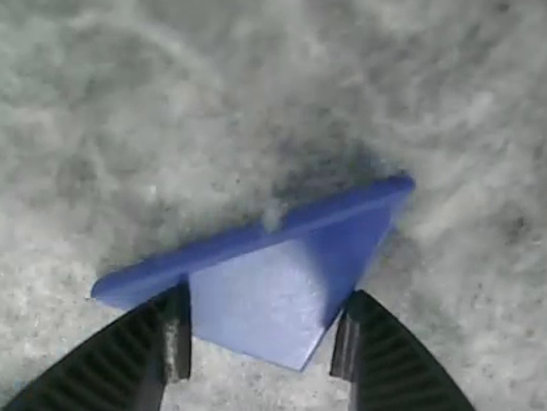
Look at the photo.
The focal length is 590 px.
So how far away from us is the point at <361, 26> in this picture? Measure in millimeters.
103 mm

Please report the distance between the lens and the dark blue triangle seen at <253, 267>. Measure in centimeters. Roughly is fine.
11 cm

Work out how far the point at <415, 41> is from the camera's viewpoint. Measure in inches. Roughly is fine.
4 in

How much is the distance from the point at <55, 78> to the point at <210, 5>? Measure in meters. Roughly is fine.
0.03 m

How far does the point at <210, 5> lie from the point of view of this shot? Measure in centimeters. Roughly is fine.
10 cm

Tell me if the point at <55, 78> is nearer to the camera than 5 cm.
No

